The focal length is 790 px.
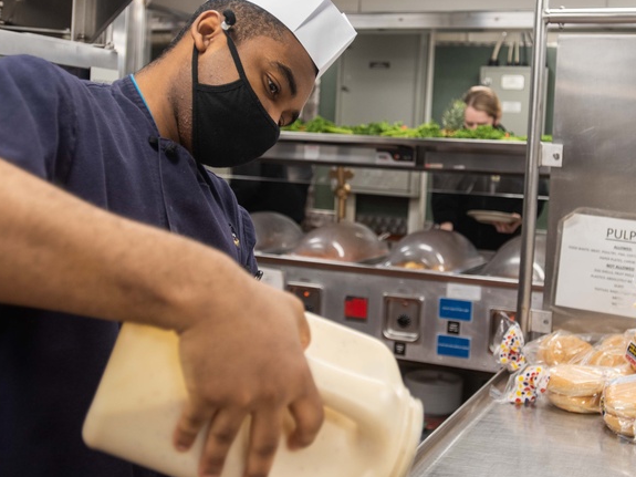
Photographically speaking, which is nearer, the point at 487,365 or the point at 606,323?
the point at 606,323

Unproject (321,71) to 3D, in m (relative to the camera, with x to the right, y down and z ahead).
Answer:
(0.01, -0.32, 1.51)

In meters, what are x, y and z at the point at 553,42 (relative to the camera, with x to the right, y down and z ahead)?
(1.92, -1.60, 6.36)

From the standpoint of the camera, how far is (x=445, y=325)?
10.0 ft

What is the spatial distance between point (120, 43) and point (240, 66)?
2.32m

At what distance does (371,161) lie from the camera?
3846 mm

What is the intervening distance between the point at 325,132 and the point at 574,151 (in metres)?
2.15

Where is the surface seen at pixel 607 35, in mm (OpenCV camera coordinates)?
(794, -555, 2138)

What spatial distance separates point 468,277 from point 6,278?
246 cm

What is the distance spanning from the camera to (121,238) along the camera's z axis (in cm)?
70

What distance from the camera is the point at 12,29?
2.76 m

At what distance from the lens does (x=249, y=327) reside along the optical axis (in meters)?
0.70

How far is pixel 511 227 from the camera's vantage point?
4.31m

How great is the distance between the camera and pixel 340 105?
7.15 metres

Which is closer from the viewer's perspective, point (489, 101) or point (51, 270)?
point (51, 270)

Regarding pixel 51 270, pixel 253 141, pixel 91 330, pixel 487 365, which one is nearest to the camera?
pixel 51 270

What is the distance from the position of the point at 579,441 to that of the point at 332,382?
3.65 ft

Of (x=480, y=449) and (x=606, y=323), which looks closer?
(x=480, y=449)

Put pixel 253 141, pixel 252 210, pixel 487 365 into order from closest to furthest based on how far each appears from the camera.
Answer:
pixel 253 141, pixel 487 365, pixel 252 210

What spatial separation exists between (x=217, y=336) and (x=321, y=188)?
644cm

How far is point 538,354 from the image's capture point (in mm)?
2023

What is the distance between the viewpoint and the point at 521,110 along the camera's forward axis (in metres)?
6.57

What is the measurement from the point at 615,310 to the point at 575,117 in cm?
54
